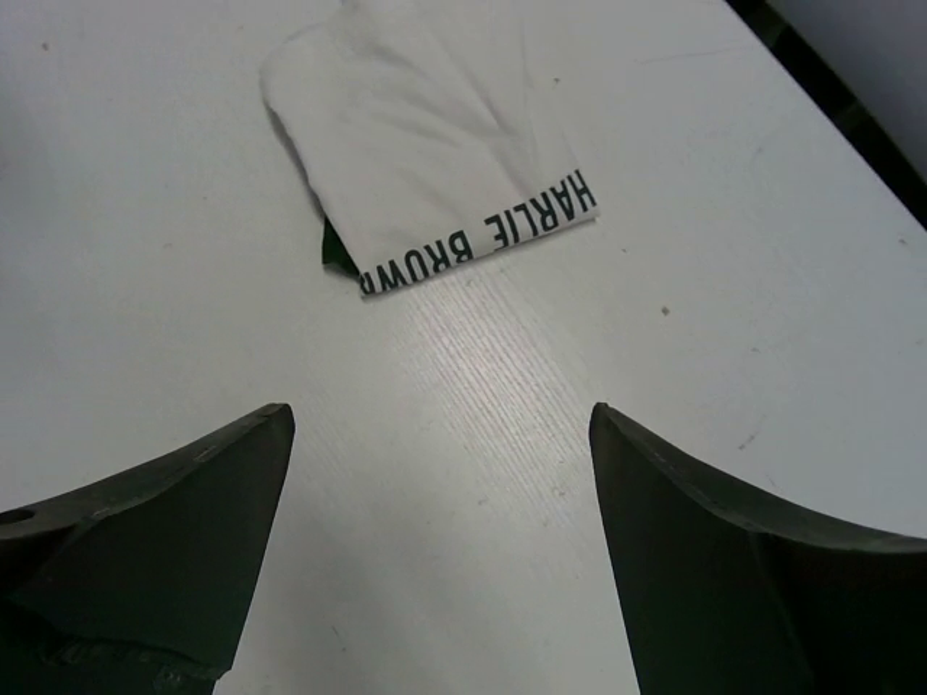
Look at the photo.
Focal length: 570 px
the cloth at pixel (439,162) less than 62 cm from the end effector fingertips
Write 1 for yes and 0 for no.
1
